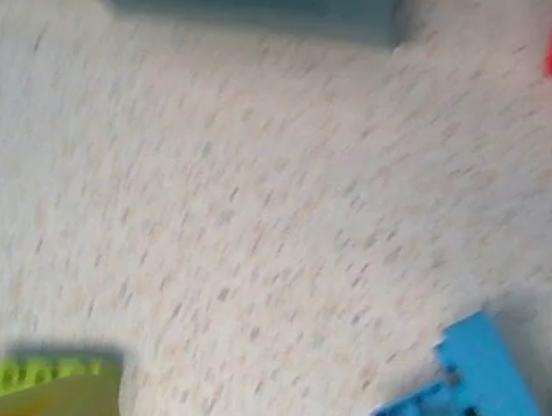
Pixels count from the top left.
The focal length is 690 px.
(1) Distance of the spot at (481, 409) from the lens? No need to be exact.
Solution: 24 centimetres
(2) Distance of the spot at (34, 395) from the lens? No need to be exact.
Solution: 9 centimetres
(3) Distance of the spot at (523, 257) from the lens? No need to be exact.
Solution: 28 centimetres
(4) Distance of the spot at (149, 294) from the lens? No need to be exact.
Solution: 33 centimetres
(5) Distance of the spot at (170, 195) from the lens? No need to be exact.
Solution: 35 centimetres
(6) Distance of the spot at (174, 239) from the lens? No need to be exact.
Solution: 34 centimetres
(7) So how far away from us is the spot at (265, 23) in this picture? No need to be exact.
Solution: 32 centimetres
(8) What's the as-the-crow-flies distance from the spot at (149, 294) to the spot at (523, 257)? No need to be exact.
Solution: 17 centimetres
